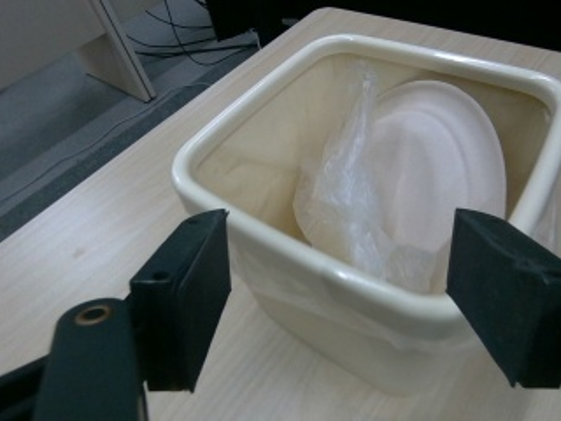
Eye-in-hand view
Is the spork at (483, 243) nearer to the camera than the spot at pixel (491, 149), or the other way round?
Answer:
Spork not visible
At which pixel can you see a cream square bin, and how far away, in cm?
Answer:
(353, 290), 13.3 cm
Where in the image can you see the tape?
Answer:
Tape not found
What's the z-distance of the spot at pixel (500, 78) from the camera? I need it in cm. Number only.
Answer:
19.4
